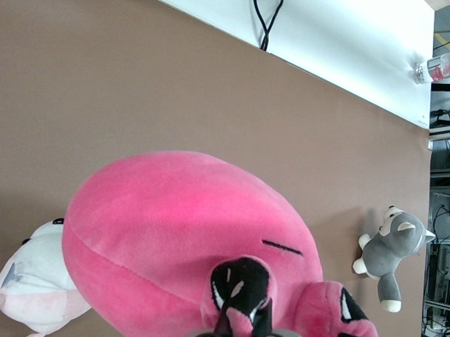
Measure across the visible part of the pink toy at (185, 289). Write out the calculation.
Real span ≈ 11.4 cm
Opposite edges: (122, 333), (297, 214)
Apparent span = sqrt((297 - 122)^2 + (333 - 214)^2) = 212 px
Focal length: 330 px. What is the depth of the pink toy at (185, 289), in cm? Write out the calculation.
Distance from the camera = focal length * real span / apparent span = 330 * 11.4 / 212 = 17.7 cm
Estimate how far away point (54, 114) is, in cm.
46.6
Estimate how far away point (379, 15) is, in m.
0.979
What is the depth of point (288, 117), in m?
0.749
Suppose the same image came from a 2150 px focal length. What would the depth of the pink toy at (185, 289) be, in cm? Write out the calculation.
Distance from the camera = focal length * real span / apparent span = 2150 * 11.4 / 212 = 115.6 cm
